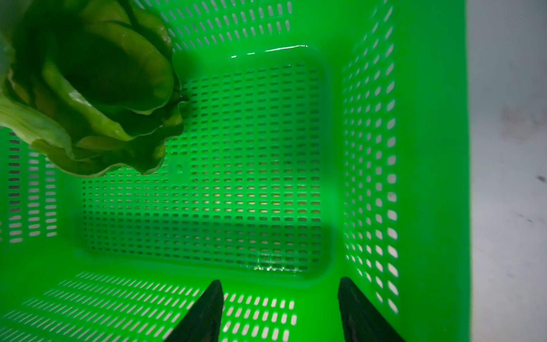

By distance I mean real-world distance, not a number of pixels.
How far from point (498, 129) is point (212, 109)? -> Between point (212, 109) and point (498, 129), the distance is 23.0 centimeters.
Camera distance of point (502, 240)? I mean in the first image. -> In camera coordinates, point (502, 240) has a depth of 13.6 centimeters.
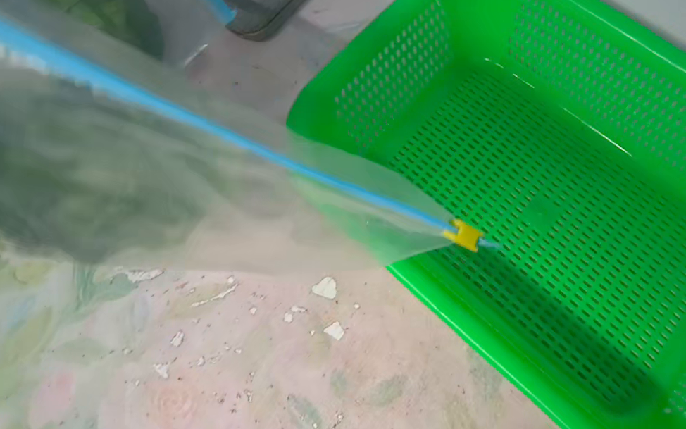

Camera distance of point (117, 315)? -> Point (117, 315) has a depth from the camera of 45.7 centimeters.
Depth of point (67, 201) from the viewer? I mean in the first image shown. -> The distance from the camera to point (67, 201) is 22.9 centimeters.
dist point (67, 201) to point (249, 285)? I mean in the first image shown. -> Measured in 3D, the distance from point (67, 201) to point (249, 285) is 24.0 centimeters.
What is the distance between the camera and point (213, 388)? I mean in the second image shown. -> The estimated depth of point (213, 388) from the camera is 41.8 centimeters.
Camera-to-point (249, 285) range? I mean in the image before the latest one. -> Point (249, 285) appears at a camera distance of 17.7 centimeters.
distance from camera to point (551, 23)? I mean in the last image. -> The estimated depth of point (551, 23) from the camera is 38.7 centimeters.
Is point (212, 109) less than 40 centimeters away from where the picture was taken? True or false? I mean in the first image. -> True.
